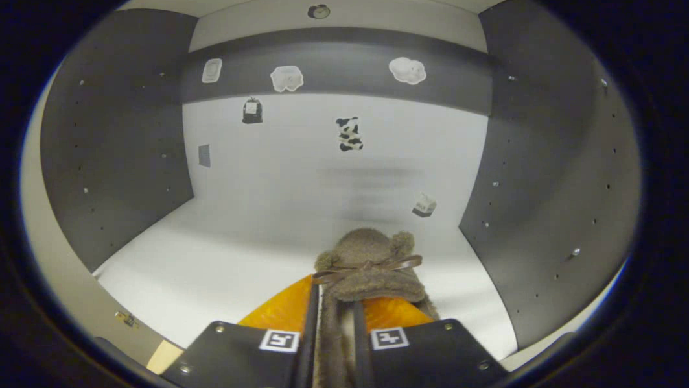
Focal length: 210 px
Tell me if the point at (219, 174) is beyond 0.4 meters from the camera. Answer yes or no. No
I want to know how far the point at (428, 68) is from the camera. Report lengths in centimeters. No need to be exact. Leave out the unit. 21
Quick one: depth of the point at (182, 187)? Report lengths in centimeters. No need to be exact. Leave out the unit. 30
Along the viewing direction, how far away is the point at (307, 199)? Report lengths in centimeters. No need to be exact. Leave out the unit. 31
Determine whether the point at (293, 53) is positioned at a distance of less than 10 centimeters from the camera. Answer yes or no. No
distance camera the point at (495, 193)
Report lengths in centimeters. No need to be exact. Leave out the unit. 22
